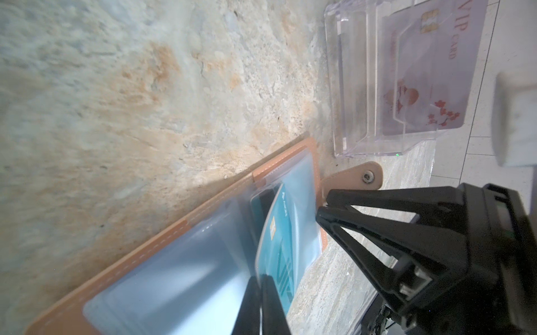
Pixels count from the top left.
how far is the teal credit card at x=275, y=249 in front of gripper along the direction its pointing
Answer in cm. about 1.7 cm
